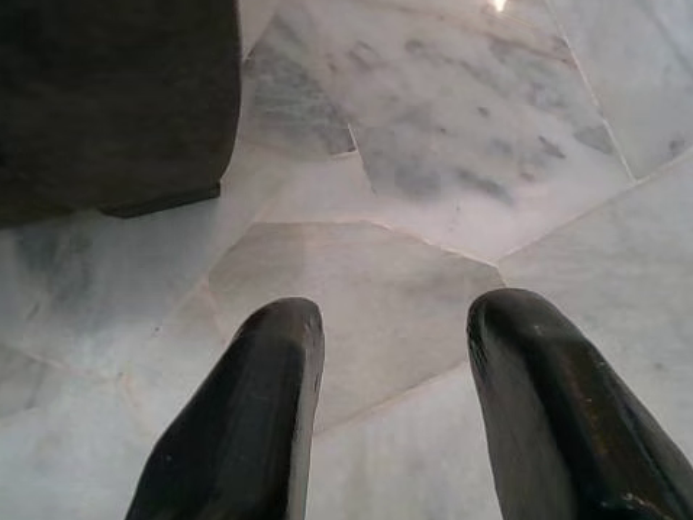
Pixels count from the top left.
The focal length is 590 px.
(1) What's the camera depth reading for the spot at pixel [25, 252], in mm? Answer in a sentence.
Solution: Relative to the camera, the spot at pixel [25, 252] sits at a depth of 702 millimeters.
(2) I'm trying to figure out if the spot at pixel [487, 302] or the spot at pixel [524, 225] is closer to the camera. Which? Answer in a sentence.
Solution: Of the spot at pixel [524, 225] and the spot at pixel [487, 302], the one nearer the lens is the spot at pixel [487, 302].
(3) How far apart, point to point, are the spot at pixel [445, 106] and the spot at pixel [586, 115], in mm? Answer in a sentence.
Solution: The actual distance between the spot at pixel [445, 106] and the spot at pixel [586, 115] is close to 190 millimeters.
